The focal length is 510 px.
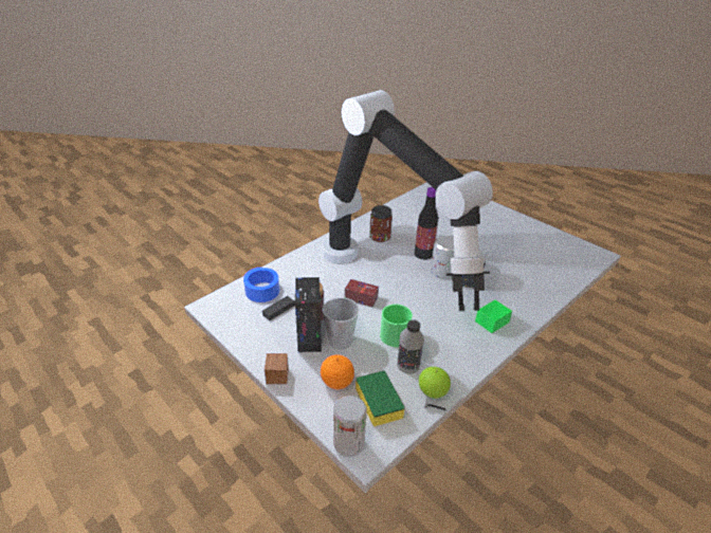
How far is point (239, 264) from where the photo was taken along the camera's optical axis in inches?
105.54

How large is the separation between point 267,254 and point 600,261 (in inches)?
65.90

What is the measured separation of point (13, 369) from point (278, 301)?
57.02 inches

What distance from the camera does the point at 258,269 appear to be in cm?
146.9

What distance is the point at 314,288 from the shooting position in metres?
1.222

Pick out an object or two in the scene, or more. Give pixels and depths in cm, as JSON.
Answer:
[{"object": "box", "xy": [308, 314], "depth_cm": 120.4}, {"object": "block", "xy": [276, 368], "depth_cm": 117.1}, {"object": "bottle", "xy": [426, 227], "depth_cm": 153.6}]

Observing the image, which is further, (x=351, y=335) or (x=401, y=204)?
(x=401, y=204)

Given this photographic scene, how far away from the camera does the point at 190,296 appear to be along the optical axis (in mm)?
2466

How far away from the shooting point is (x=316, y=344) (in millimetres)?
1267

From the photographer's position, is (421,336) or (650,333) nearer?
(421,336)

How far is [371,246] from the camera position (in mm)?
1656

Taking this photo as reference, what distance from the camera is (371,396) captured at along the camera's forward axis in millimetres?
1135

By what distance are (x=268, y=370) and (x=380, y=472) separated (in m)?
0.333

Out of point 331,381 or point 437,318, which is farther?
point 437,318

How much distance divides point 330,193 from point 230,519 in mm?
1092

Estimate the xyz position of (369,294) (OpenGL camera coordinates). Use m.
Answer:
(0.037, -0.077, -1.402)

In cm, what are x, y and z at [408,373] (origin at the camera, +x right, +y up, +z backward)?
(12.6, -25.8, -124.1)

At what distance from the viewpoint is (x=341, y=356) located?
118.2cm
